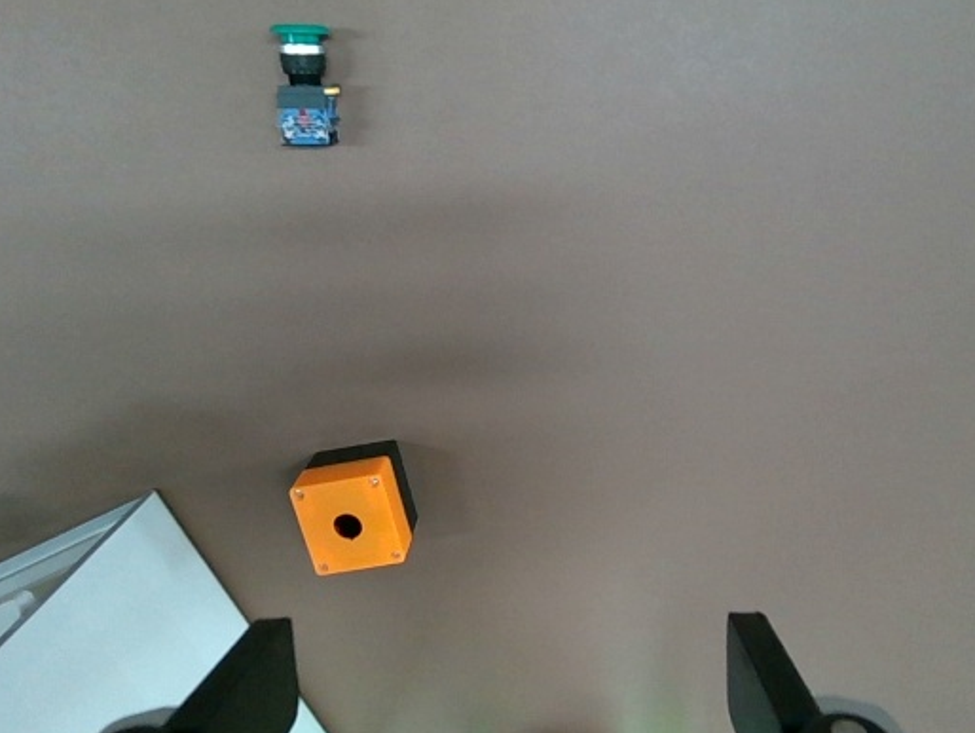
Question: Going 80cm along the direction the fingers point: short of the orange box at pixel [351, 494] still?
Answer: no

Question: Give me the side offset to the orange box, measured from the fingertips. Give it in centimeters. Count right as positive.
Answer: -14.2

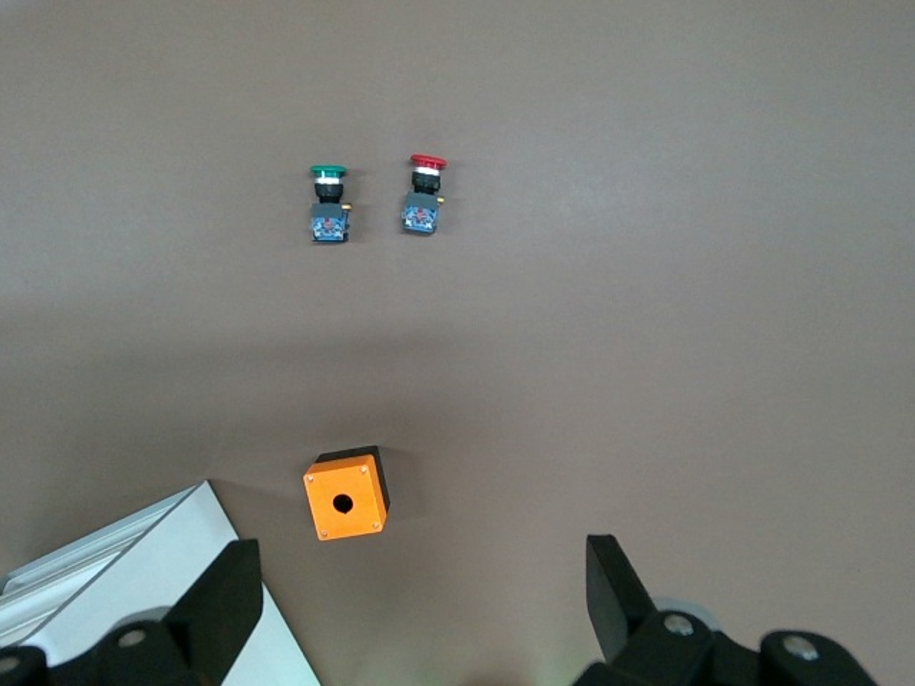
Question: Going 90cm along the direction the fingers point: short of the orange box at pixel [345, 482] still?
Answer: no

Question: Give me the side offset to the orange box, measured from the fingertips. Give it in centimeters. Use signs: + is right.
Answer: -10.9

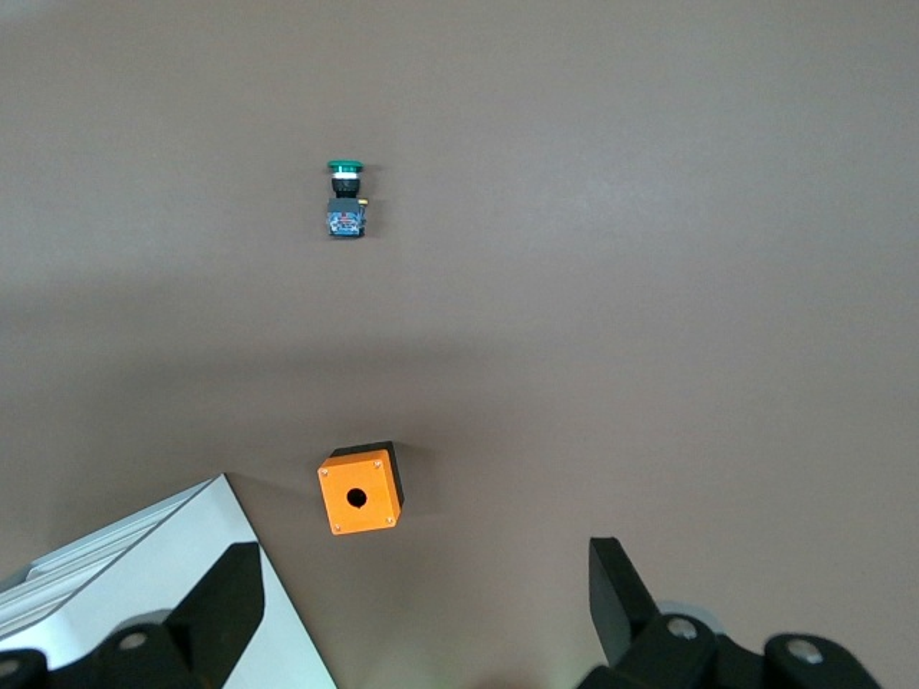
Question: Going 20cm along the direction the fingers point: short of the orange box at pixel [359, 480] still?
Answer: yes

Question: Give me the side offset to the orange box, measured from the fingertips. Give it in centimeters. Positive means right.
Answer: -9.5

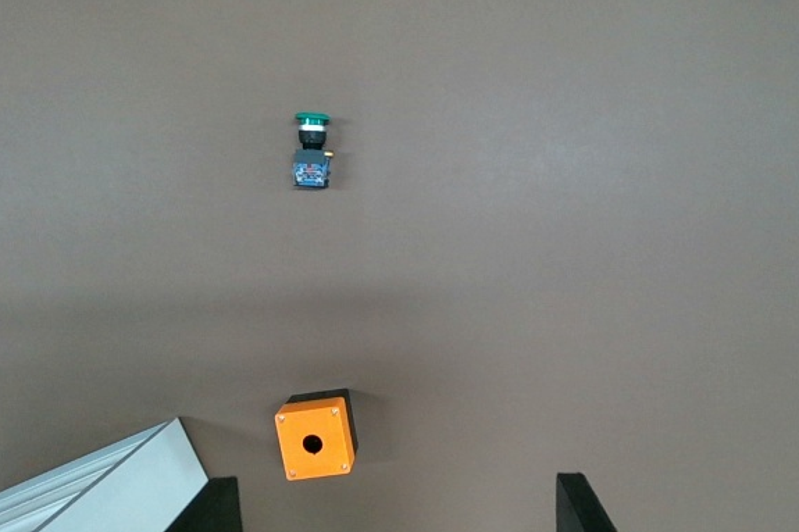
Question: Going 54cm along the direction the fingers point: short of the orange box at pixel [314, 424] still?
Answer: no

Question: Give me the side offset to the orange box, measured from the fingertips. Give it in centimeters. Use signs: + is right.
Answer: -11.5

